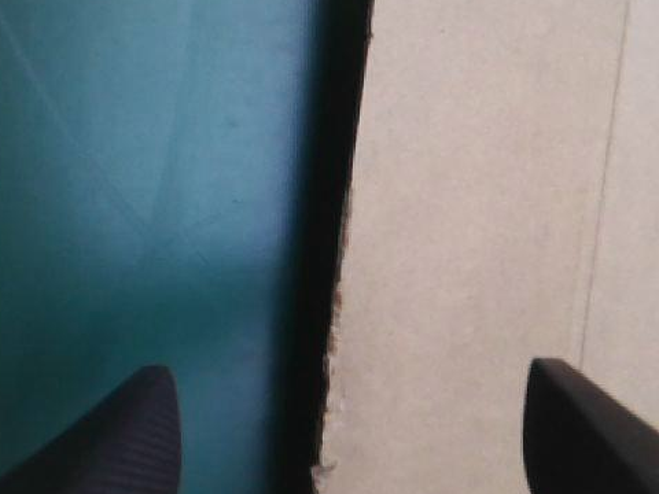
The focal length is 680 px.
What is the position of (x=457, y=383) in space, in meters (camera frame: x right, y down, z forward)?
(0.039, 0.042, 0.208)

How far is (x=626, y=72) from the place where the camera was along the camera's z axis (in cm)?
22.8

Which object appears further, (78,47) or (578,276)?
(578,276)

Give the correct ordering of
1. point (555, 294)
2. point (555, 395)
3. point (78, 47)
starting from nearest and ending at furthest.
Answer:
point (555, 395)
point (78, 47)
point (555, 294)

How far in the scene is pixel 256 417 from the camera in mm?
185

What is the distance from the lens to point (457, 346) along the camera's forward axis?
0.206 metres

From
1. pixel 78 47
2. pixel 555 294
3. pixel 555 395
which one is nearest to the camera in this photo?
pixel 555 395

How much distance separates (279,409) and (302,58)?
9.6 centimetres

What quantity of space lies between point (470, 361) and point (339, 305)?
0.049 meters

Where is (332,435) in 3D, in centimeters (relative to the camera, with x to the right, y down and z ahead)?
(0.1, 5.2, 18.8)

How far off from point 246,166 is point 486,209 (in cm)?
7.7

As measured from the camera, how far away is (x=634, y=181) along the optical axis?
0.771 feet

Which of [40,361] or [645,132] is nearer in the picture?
[40,361]

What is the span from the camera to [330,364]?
18.9cm

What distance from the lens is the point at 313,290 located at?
188 mm

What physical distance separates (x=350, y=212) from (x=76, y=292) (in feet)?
0.237

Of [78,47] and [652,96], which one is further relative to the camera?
[652,96]

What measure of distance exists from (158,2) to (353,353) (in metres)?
0.104

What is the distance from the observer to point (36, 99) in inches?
6.12

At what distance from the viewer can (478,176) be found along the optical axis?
0.204 m

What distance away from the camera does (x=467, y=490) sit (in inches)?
8.39

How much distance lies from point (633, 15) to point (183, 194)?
16.3cm

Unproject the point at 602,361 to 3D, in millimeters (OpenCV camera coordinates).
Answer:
(95, 40, 237)
